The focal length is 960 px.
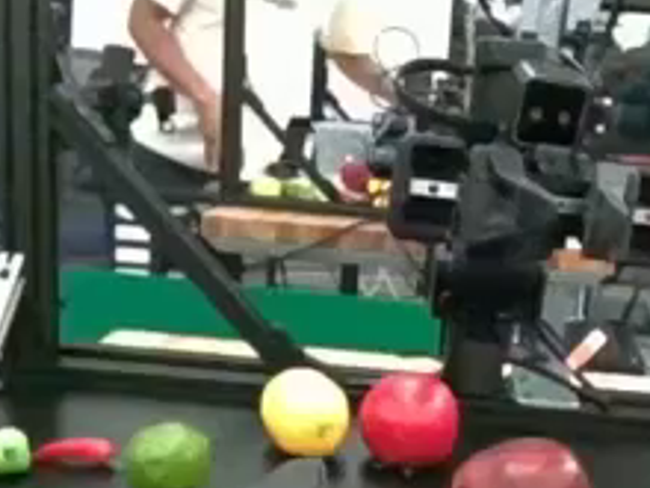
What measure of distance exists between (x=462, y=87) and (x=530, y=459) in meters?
0.299

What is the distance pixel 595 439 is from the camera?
727 mm

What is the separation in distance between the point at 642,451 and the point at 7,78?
0.551 m

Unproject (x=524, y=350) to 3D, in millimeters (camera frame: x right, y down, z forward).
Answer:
(164, 87, 773)

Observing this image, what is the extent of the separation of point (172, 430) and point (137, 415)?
159mm

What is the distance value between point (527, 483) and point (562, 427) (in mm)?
249

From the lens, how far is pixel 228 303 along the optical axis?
0.765m

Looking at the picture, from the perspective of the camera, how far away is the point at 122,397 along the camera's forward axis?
0.776 meters

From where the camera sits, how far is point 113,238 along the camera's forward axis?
1.983 metres

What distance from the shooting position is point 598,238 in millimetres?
545

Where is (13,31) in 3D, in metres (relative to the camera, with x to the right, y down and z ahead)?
(-0.223, -0.153, 0.757)

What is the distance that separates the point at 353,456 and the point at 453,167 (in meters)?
0.221

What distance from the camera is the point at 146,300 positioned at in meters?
1.296

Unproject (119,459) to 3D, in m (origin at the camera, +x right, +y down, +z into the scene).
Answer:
(-0.134, 0.143, 0.647)

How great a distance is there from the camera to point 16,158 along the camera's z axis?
2.521 ft

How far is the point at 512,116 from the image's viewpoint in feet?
2.060

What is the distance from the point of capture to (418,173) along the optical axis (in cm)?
58.2

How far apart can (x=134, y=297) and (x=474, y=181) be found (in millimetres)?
805
